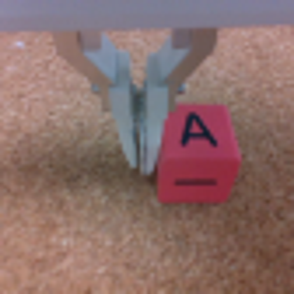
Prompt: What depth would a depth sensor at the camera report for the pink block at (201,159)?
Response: Roughly 15.6 centimeters.

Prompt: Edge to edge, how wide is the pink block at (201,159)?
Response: Roughly 3.3 centimeters.

